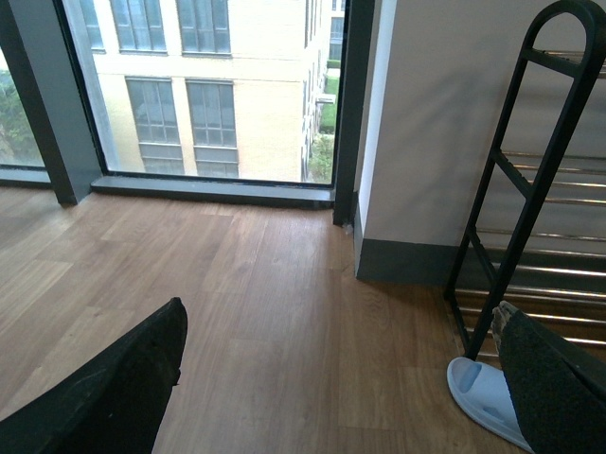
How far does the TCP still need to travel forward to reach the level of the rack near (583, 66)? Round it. 34 centimetres from the fingertips.
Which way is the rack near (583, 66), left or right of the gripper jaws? From what I can see, right.
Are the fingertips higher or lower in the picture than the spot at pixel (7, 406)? The fingertips are higher in the picture.
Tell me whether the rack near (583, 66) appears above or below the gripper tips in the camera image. The rack near (583, 66) appears above the gripper tips in the camera image.
